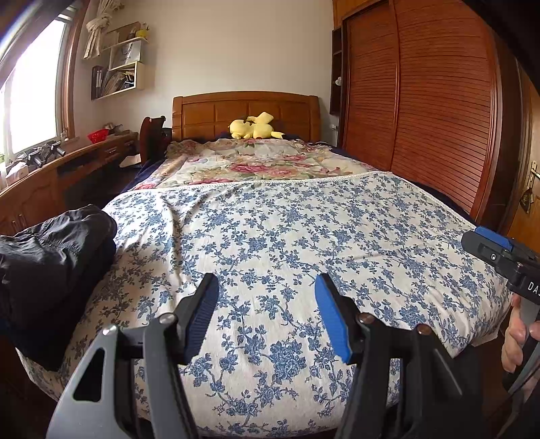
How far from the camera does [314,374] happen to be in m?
0.215

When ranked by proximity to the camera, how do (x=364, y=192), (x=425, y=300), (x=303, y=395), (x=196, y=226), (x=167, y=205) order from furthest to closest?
(x=364, y=192) > (x=167, y=205) > (x=196, y=226) > (x=425, y=300) > (x=303, y=395)

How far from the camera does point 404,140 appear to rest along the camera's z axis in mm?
970

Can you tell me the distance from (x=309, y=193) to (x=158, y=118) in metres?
1.296

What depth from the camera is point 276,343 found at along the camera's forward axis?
264 millimetres

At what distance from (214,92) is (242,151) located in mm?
831

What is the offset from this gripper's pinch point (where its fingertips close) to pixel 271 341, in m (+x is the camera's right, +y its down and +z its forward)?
(0.005, 0.136, 0.137)

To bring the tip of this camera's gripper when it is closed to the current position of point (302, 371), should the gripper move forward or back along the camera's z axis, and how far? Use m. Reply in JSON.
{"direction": "forward", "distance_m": 0.090}

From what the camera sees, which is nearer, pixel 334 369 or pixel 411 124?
pixel 334 369

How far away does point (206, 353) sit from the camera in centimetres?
24.0

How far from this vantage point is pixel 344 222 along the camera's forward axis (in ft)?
1.999

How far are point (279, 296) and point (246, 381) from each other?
0.571ft

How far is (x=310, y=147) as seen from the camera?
1697mm

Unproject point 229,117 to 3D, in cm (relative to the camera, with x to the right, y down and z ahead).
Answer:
(-37.2, -101.2, 176.1)

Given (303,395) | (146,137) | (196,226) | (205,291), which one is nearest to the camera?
(205,291)

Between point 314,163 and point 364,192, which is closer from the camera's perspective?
point 364,192

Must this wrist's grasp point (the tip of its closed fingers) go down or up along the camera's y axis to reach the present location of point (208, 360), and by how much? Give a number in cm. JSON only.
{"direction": "down", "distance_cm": 14.8}

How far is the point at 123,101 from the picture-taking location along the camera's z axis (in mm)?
1494

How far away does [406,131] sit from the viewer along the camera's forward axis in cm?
93.9

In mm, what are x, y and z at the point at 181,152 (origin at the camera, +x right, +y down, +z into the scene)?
(-677, -554, 1438)

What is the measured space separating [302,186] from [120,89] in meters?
1.986

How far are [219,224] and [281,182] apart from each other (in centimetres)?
41.8

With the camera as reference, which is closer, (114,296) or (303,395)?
(303,395)

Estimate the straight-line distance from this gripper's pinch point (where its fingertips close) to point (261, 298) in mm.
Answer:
242

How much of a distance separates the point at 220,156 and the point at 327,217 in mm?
969

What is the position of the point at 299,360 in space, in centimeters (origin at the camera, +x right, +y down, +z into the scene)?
(4.3, 18.5, 23.7)

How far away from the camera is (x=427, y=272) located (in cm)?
38.1
